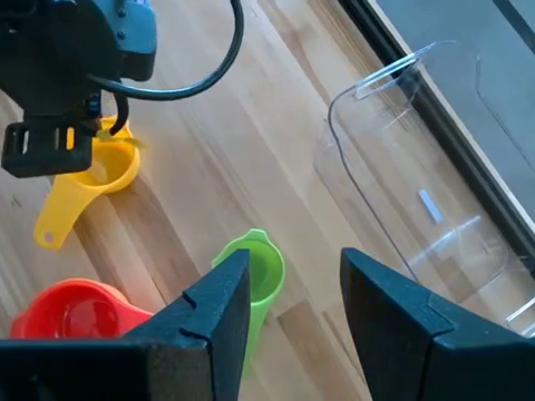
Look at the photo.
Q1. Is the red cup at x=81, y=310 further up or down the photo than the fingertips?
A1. down

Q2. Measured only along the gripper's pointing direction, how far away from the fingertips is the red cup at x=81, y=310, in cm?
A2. 18.7 cm

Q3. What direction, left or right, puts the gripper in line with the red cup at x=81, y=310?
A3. left

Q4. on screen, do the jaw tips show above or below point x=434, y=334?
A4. above

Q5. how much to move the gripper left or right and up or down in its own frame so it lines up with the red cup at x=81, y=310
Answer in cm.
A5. 18.7 cm to the left / 16.2 cm down

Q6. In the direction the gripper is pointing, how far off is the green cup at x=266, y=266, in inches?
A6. 8.6 in

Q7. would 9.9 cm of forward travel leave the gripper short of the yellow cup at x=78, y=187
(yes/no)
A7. yes

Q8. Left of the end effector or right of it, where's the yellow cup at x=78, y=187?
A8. left

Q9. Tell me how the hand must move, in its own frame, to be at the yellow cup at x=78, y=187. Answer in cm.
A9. 18.1 cm to the left / 4.7 cm down / 21.4 cm forward

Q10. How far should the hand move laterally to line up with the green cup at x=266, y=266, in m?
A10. 0.010 m to the left

